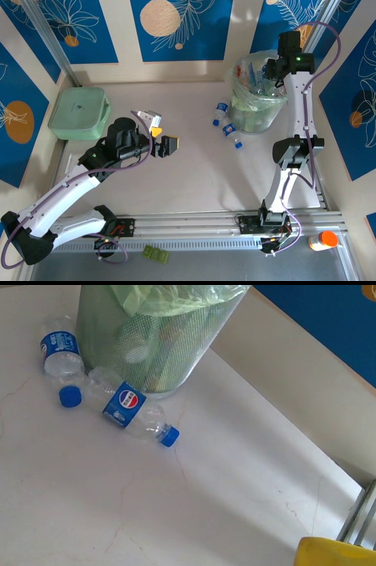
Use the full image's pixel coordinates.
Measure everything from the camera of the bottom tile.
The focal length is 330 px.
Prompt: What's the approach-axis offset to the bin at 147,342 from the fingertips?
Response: Close to 389 millimeters.

